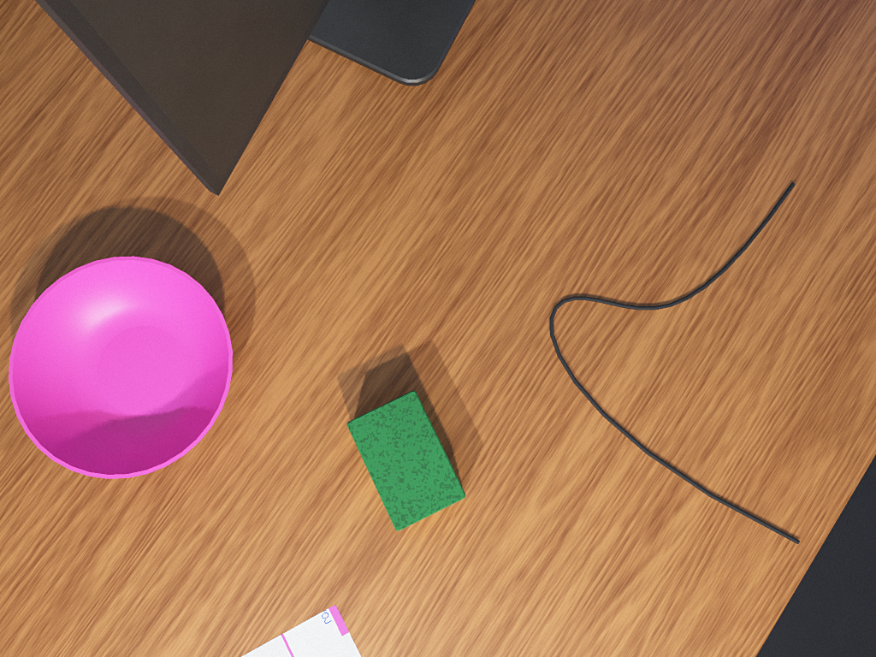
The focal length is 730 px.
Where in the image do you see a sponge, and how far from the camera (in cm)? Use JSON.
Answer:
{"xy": [405, 460], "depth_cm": 56.6}

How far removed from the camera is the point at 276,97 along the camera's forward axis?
650 mm

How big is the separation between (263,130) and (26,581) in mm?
421

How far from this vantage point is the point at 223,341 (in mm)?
581

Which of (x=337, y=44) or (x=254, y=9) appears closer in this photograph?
(x=254, y=9)

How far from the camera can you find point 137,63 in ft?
1.236

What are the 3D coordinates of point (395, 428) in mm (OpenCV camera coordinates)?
(-33, 78, 570)

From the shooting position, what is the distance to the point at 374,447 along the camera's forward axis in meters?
0.567

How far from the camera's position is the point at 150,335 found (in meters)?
0.614

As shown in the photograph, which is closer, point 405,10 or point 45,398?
point 45,398

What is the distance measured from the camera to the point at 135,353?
611 millimetres

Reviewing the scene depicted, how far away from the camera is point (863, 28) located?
26.07 inches

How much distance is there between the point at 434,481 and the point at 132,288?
294 mm

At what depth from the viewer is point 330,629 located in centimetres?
58.3

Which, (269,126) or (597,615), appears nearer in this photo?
(597,615)

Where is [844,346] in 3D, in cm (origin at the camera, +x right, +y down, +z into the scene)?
(34.4, 1.5, 61.9)

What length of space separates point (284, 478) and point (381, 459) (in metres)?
0.092

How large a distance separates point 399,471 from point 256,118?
0.287 meters
